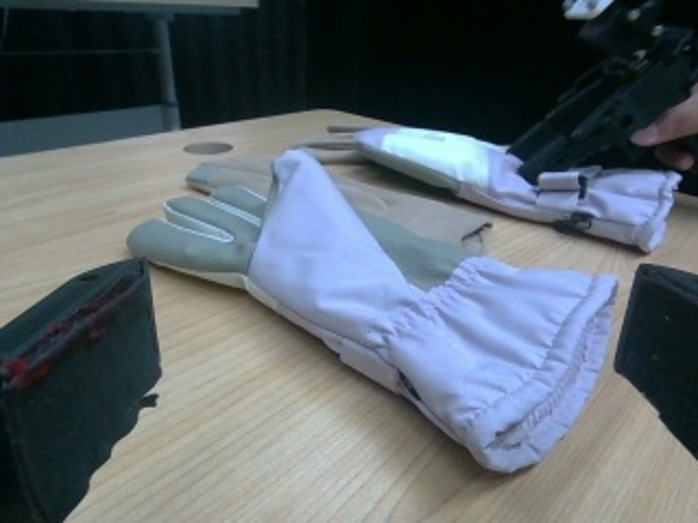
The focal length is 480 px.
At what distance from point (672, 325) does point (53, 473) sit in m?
0.094

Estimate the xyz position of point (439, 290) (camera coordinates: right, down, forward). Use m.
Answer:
(0.038, 0.012, 0.199)

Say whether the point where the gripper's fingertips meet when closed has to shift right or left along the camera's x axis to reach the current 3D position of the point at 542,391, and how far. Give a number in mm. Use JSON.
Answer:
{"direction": "right", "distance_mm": 54}

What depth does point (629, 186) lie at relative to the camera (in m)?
0.328

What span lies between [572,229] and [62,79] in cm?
151.1

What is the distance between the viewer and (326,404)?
18.1cm

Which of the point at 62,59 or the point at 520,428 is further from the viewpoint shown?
the point at 62,59

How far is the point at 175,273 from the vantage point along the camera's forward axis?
261 millimetres

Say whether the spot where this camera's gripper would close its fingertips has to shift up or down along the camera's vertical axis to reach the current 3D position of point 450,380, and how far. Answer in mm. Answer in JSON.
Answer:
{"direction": "down", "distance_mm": 31}

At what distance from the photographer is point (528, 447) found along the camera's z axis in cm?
15.5

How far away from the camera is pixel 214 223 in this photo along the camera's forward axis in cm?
26.5

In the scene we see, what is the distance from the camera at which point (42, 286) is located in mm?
243

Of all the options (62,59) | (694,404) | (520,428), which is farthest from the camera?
(62,59)

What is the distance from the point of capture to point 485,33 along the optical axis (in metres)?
0.749

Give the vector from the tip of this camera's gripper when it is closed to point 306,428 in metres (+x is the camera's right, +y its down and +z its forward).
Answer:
(-0.023, 0.052, 0.056)

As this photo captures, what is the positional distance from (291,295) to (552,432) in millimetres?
112

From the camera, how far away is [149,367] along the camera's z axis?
0.087 meters

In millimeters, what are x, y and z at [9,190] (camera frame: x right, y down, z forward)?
(-261, -54, 357)

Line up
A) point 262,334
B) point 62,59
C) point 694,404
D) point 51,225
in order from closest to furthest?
point 694,404 → point 262,334 → point 51,225 → point 62,59

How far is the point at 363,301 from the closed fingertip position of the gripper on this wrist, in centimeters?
7.6

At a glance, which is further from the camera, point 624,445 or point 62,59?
point 62,59

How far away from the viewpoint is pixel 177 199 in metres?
0.291

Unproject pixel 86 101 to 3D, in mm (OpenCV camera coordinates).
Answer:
(-798, -486, 1417)

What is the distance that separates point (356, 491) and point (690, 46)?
351mm

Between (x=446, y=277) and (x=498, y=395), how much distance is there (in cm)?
6.9

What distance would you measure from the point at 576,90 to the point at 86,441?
42.2 cm
